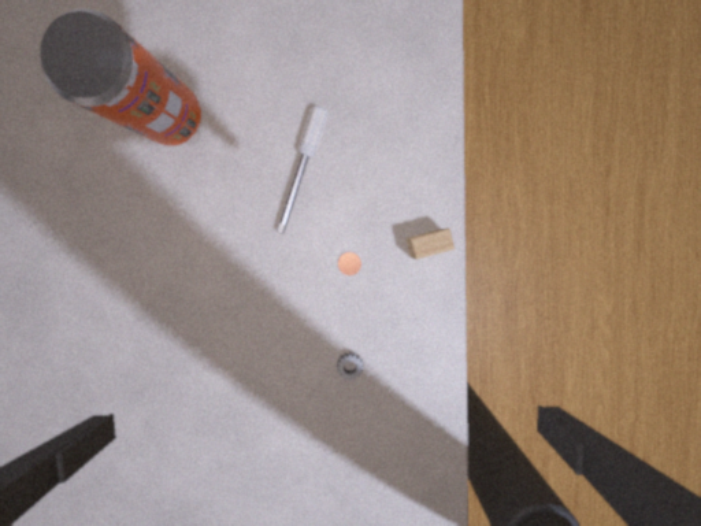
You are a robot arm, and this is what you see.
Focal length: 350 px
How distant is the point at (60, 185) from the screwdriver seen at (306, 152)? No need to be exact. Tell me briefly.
~266 mm

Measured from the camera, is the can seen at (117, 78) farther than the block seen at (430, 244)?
no

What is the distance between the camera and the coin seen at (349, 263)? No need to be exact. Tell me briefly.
It's 374 mm away.

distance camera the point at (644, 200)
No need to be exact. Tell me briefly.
It's 1056 mm away.

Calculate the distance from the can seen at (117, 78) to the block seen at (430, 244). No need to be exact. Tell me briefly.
About 284 mm.

